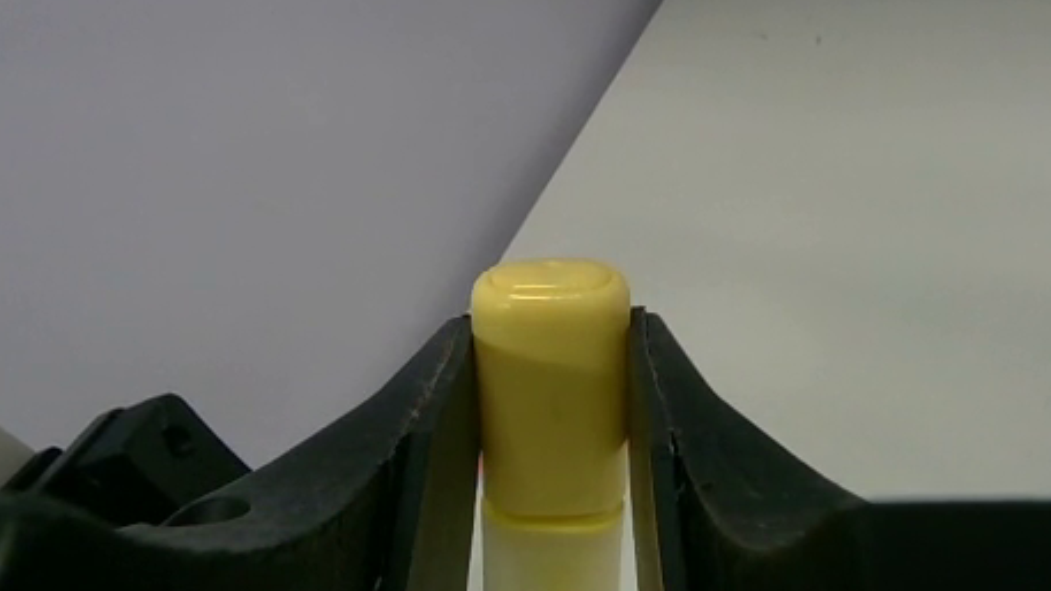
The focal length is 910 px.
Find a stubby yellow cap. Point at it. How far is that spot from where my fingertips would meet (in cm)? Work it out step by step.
Where the fingertips would meet: at (556, 340), depth ≈ 14.9 cm
Stubby yellow cap: at (550, 318), depth ≈ 13.5 cm
Forward = object depth − fingertip depth = 13.5 − 14.9 = -1.4 cm
Right of the fingertips ≈ 0.0 cm
Down from the fingertips ≈ -0.5 cm
Distance = √(forward² + right² + down²) = √((-1.4)² + 0.0² + (-0.5)²) = 1.5 cm
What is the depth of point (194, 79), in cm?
57.1
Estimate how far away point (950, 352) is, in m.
0.44
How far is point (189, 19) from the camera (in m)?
0.56
